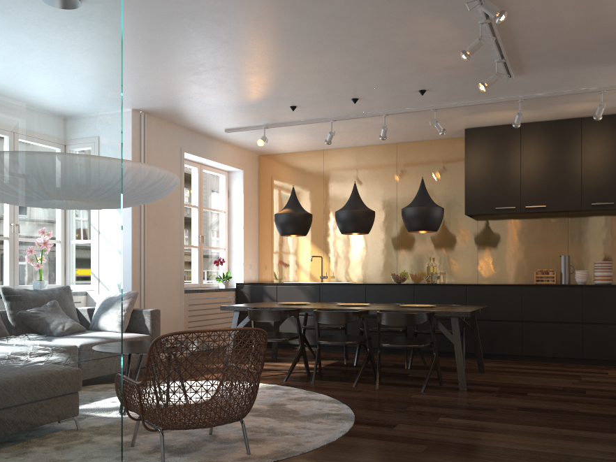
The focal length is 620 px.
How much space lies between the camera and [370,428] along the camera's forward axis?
12.8 ft

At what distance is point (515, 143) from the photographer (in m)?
7.41

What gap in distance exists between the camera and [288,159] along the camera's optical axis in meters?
9.16

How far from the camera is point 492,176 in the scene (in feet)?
24.6

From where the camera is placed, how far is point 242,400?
321 centimetres

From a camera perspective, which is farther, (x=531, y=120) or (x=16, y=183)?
(x=531, y=120)

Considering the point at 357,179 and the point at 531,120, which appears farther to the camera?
the point at 357,179

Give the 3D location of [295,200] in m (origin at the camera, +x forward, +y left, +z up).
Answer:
(6.59, 0.13, 0.31)

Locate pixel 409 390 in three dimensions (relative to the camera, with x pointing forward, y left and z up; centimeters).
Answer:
(523, -87, -137)

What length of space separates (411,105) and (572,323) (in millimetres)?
2989

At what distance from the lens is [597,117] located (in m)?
6.15

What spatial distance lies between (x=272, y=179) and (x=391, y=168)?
1.82m

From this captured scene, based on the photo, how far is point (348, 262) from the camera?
28.5ft

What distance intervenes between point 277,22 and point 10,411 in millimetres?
3159

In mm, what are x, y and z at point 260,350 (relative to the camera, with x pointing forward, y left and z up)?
(3309, 255, -647)

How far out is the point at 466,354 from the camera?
23.9 feet

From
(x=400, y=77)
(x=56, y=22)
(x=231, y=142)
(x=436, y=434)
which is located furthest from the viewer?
(x=231, y=142)

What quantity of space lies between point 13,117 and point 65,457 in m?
1.41

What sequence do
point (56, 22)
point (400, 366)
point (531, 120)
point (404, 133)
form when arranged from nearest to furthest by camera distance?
point (56, 22), point (400, 366), point (531, 120), point (404, 133)

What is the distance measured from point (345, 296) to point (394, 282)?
852mm

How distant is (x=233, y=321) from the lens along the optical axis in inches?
246

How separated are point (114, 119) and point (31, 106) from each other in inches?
17.6

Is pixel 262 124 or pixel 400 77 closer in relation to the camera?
pixel 400 77
